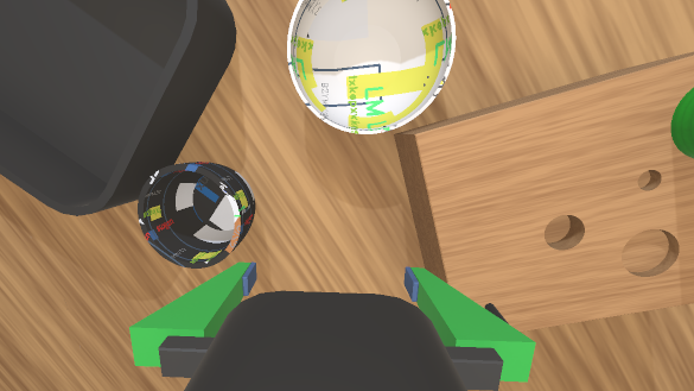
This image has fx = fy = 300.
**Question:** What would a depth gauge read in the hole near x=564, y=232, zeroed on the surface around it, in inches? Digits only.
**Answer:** 0.4

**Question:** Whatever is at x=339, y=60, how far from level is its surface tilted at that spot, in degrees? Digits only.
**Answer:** 2

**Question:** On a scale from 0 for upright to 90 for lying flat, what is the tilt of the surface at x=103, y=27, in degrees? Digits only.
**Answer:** 90

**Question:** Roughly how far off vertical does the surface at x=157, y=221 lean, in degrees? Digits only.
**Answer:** 2

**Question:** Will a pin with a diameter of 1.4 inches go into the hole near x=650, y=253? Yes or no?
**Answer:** No.

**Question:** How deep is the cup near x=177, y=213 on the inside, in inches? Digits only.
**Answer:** 1.8

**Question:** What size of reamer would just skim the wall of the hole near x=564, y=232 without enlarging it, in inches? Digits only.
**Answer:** 0.6

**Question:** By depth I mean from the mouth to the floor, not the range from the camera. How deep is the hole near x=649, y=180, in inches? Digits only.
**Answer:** 0.2

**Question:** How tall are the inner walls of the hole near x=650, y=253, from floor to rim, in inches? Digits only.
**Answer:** 0.2

